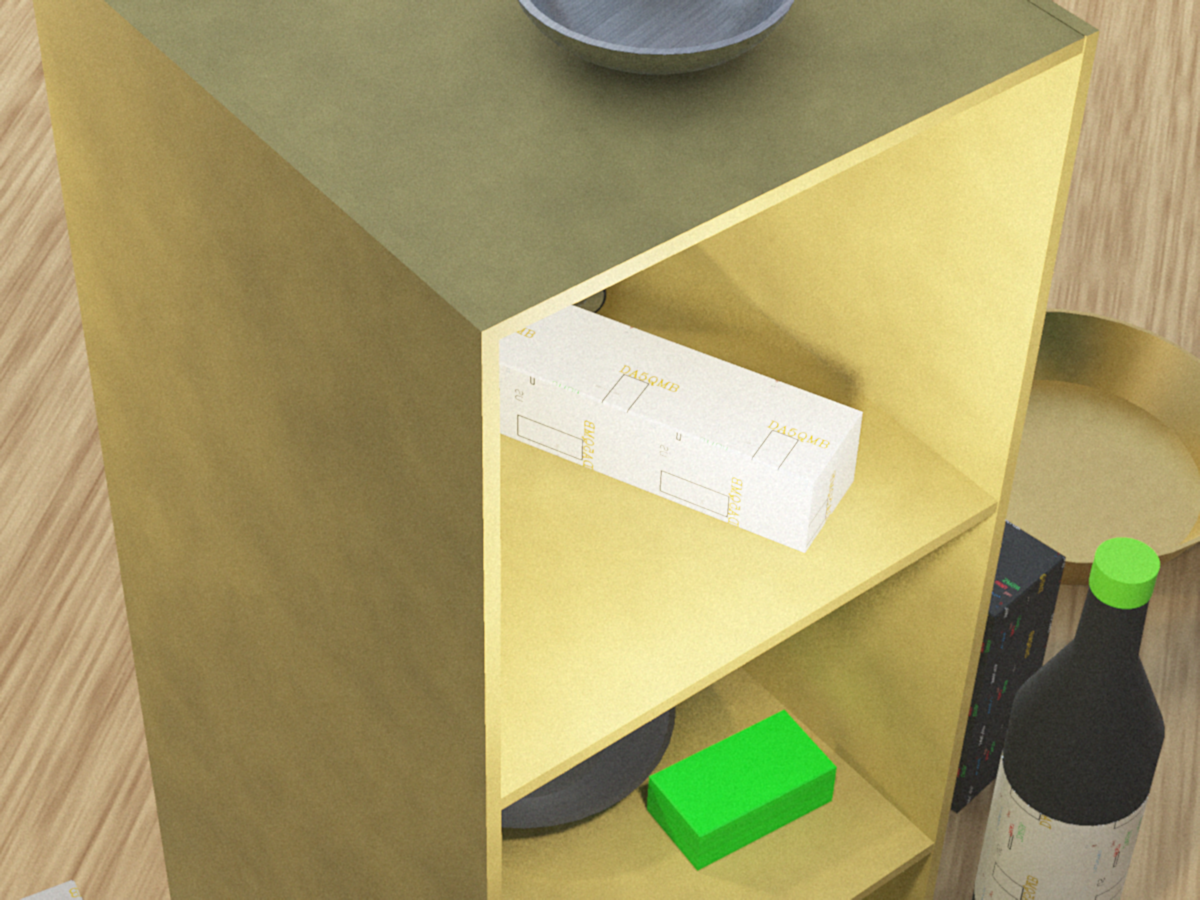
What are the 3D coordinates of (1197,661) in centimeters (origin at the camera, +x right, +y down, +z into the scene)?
(36.5, 12.9, 153.5)

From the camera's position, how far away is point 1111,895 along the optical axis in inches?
51.40

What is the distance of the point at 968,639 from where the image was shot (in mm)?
1055

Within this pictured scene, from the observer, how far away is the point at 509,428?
3.321 feet

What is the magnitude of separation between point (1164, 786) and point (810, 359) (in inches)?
20.79

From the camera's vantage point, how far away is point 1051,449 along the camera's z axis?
1664 millimetres

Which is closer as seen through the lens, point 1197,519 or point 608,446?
point 608,446

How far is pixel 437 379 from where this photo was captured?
30.10 inches

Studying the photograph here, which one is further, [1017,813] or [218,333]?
[1017,813]

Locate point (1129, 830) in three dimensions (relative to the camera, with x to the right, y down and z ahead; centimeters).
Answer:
(26.7, 19.2, 126.9)

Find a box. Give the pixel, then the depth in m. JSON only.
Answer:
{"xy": [679, 423], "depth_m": 0.968}

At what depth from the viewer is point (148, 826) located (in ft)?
4.673

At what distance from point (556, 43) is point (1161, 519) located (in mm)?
908

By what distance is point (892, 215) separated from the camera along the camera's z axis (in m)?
0.973

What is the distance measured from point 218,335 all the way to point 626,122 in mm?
180

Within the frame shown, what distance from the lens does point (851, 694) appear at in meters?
1.150

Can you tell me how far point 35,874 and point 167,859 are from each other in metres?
0.194

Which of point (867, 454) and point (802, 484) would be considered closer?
point (802, 484)

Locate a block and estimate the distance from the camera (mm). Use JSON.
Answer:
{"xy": [741, 789], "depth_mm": 1134}
